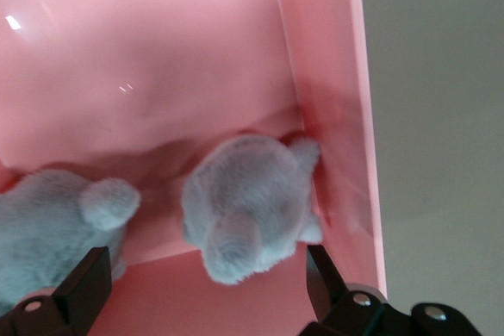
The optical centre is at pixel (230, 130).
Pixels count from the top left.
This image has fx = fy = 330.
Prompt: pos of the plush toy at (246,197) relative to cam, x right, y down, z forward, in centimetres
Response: [1.0, 3.9, 19.5]

